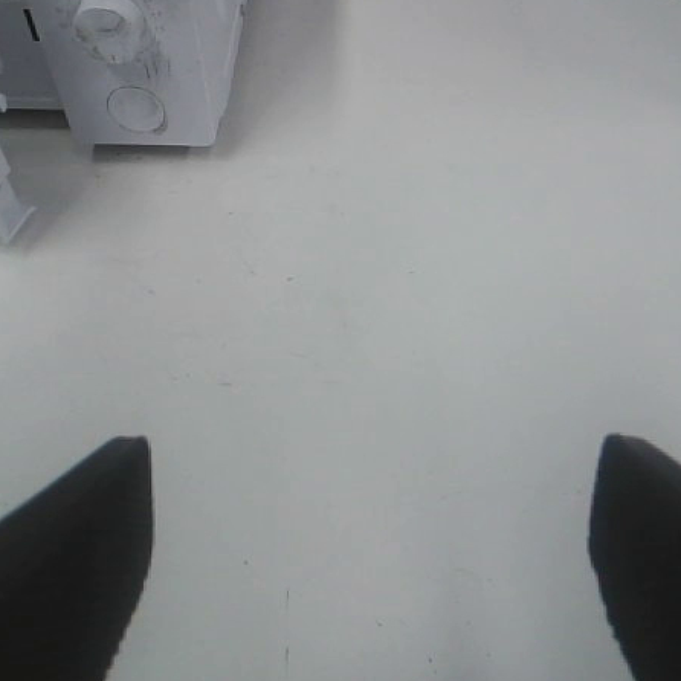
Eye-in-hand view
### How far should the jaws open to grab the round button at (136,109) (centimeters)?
3.4

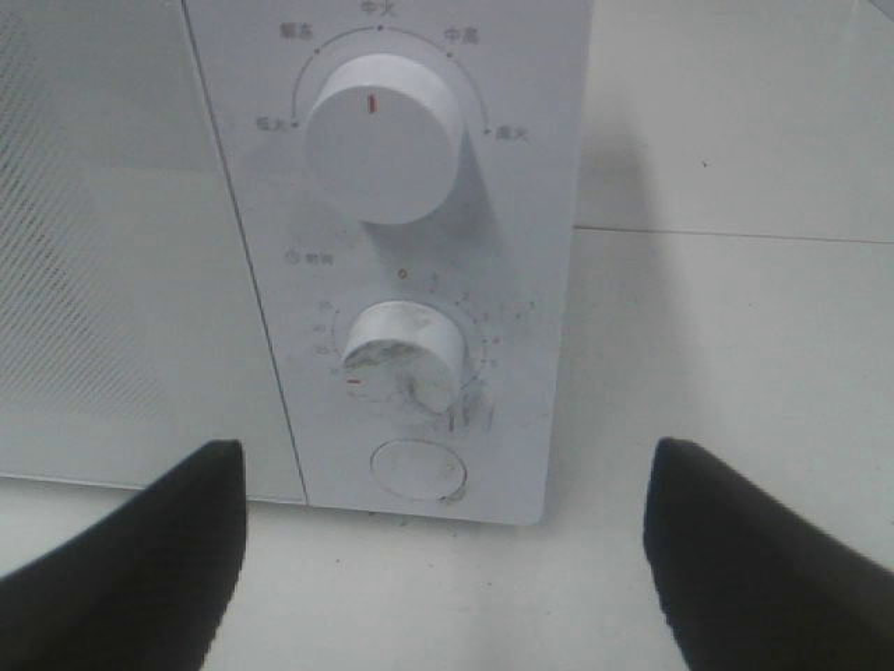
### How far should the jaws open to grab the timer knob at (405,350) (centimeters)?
3.5

